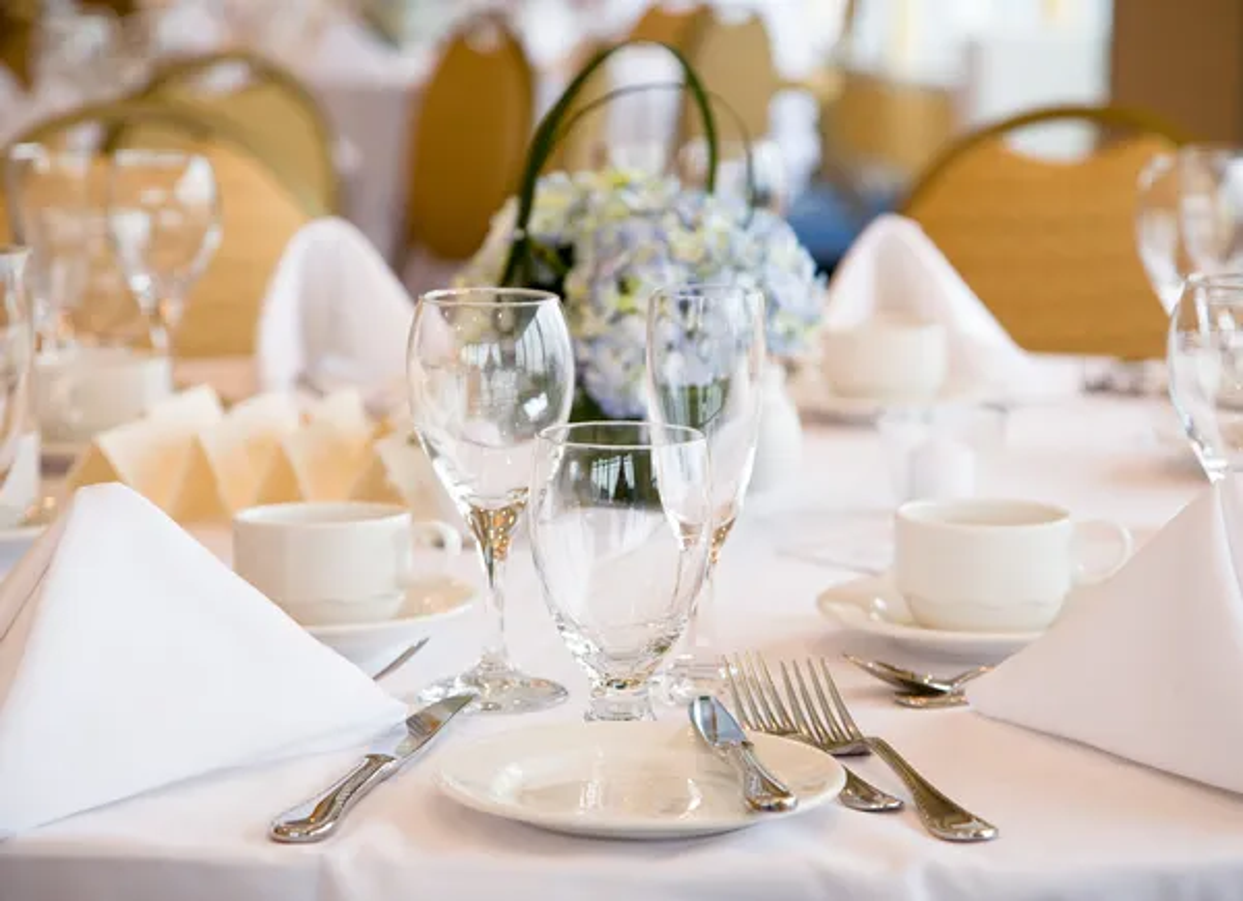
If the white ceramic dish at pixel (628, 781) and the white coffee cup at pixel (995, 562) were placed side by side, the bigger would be the white ceramic dish.
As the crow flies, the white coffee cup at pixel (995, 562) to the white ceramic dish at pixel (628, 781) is 1 foot.
